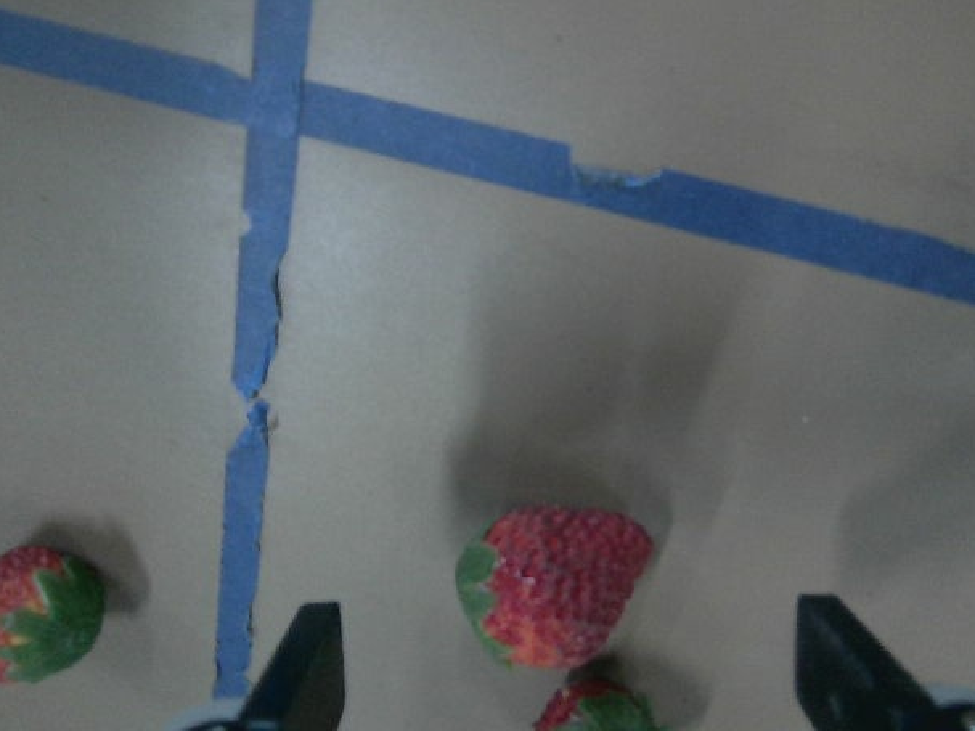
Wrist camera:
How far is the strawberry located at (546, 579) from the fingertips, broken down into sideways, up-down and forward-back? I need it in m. 0.005 m left, then 0.017 m up, then 0.020 m back
